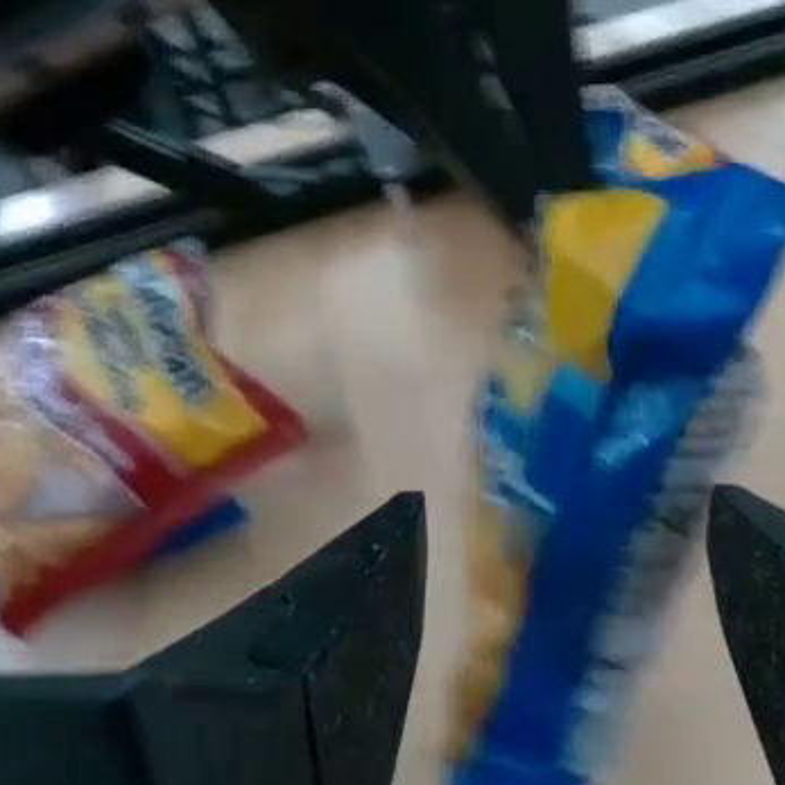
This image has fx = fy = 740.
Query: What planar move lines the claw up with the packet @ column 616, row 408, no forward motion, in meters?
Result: right by 0.005 m / up by 0.021 m
